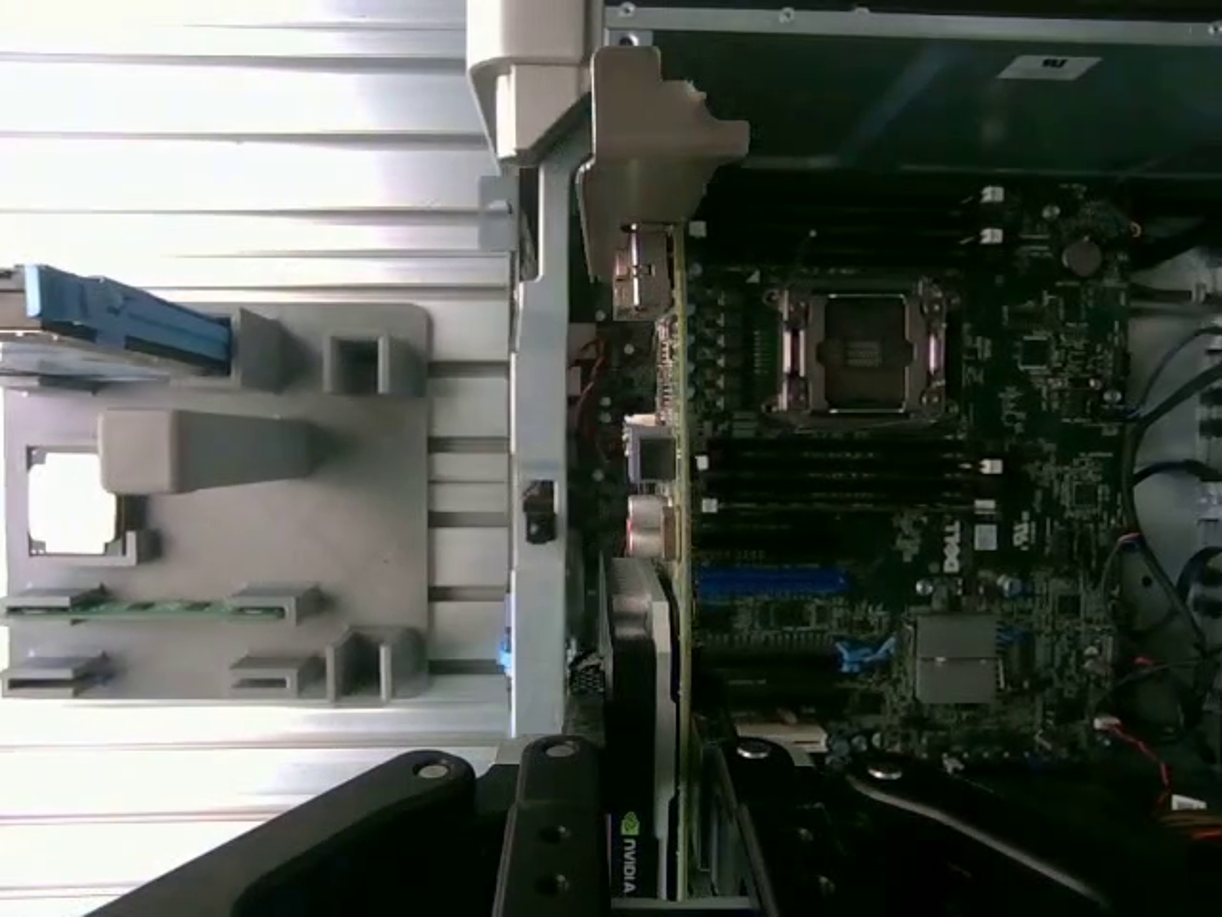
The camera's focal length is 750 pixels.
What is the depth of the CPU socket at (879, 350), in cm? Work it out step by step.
Actual span: about 8.4 cm
Opposite edges: (782, 354), (944, 349)
Apparent span = sqrt((944 - 782)^2 + (354 - 349)^2) = 162 px
Depth = focal length * actual span / apparent span = 750 * 8.4 / 162 = 38.9 cm
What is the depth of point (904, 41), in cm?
24.1
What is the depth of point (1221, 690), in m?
0.367
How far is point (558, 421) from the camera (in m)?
0.232
